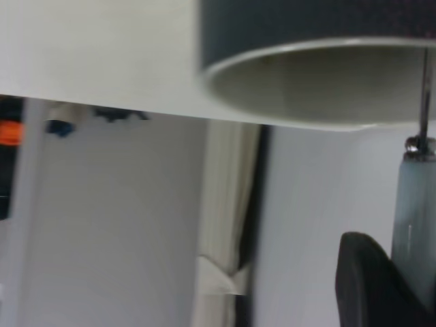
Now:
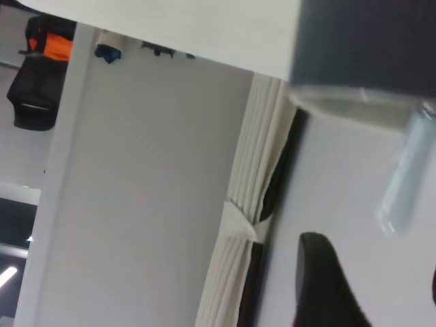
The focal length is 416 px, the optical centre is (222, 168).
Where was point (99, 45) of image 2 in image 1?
[51, 122]
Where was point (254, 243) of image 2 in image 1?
[235, 296]
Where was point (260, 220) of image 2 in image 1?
[238, 269]
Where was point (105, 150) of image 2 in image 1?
[68, 225]
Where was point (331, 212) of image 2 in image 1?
[304, 248]
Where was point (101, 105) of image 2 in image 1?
[59, 180]
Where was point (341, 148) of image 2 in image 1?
[302, 183]
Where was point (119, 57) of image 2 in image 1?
[73, 130]
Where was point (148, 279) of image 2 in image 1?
out of view
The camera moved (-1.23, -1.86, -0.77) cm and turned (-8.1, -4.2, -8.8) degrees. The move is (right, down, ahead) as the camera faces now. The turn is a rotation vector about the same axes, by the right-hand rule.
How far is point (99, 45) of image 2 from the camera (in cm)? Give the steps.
Match in image 1: (51, 122)
Lens distortion: small
With the camera's turn undone = (51, 122) rotated by (8.1, 4.2, 8.8) degrees = (95, 40)
Shift in y = 40 - 45 = -5 px, too small to triangulate
Estimated depth ≈ 123.5 cm
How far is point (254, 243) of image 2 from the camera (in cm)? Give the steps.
Match in image 1: (235, 296)
Lens distortion: small
With the camera's turn undone = (235, 296) rotated by (8.1, 4.2, 8.8) degrees = (250, 237)
Shift in y = 237 - 243 = -6 px, too small to triangulate
Estimated depth ≈ 113.8 cm
